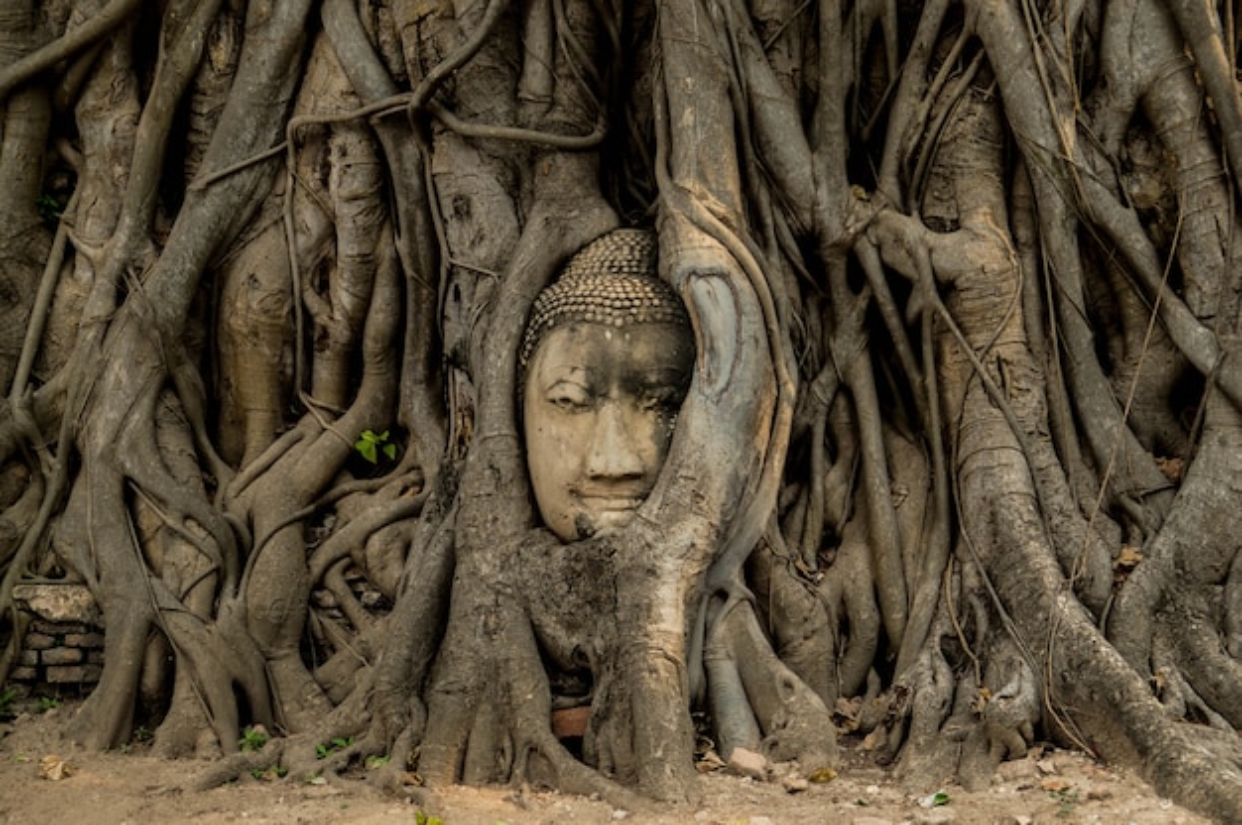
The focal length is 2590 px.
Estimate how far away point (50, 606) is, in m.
9.805
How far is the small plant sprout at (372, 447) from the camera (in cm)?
1061.7
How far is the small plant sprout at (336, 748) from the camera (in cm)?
856.2
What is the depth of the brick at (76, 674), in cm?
982.8
